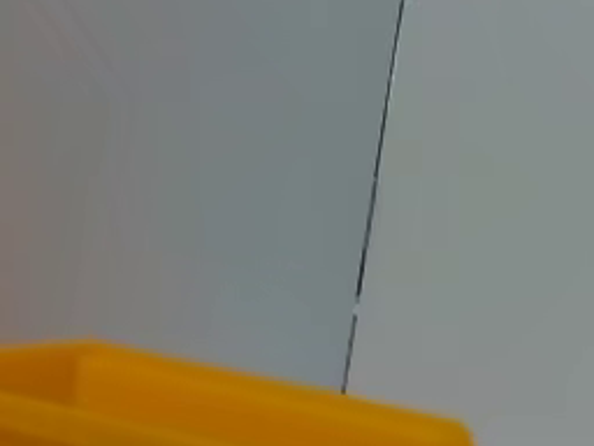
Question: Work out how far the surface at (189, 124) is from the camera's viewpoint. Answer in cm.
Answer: 72.1 cm

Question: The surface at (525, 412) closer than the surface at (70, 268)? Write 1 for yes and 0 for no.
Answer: 0

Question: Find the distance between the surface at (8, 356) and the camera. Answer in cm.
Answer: 57.5 cm

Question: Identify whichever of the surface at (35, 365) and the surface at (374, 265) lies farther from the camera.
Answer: the surface at (374, 265)

